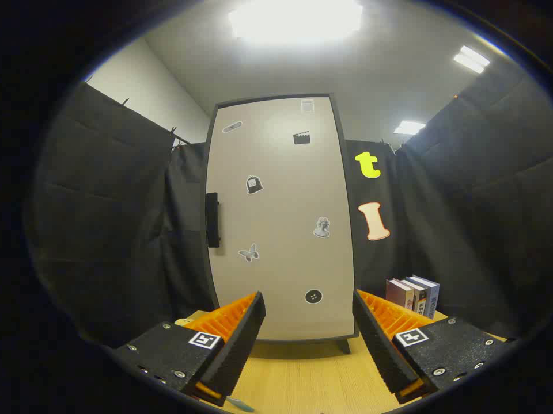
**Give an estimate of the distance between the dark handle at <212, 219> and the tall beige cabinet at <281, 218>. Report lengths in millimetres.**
165 mm

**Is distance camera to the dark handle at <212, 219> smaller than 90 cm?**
yes

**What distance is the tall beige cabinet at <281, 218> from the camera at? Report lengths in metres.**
0.441 m

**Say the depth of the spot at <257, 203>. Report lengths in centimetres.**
45.3 cm

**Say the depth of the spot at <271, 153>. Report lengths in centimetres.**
46.8 cm

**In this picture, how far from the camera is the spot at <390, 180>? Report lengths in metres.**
1.190 m

